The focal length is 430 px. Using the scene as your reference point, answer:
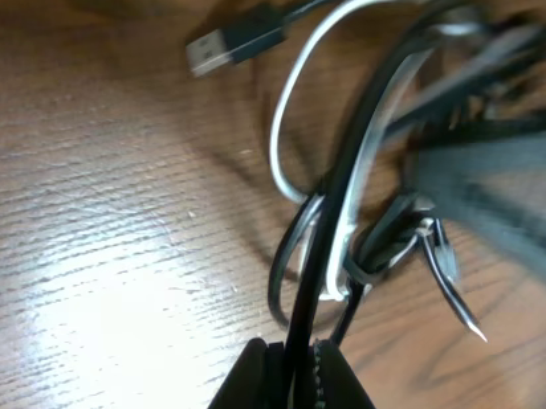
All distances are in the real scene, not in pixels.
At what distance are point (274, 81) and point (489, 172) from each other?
0.294 ft

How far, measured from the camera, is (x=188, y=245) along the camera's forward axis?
0.176 metres

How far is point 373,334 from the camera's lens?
0.238m

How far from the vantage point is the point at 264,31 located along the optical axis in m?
0.158

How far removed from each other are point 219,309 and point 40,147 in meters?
0.095

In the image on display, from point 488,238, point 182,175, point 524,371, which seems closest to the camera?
point 488,238

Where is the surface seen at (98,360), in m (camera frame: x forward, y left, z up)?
(0.175, 0.070, -0.063)

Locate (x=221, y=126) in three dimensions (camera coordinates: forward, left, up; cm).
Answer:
(16.7, 1.9, 3.0)

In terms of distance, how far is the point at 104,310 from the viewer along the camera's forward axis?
0.557 ft

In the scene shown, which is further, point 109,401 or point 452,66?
point 452,66

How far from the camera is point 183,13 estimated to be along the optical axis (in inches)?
5.90

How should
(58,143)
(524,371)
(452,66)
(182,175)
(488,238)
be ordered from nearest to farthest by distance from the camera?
(488,238) < (58,143) < (182,175) < (452,66) < (524,371)

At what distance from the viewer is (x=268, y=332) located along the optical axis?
0.206 meters

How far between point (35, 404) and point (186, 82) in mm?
137

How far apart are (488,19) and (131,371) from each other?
0.756 feet

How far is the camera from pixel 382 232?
0.696 feet

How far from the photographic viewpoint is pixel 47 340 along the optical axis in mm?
164

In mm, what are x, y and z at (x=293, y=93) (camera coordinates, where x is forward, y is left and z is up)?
(175, -9, 45)

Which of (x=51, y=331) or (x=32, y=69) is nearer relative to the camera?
(x=32, y=69)

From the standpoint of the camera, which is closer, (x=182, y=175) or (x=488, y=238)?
(x=488, y=238)

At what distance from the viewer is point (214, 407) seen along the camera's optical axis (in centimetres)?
6.5

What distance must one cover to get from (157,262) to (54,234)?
0.124ft

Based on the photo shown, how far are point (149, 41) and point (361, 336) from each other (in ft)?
0.587
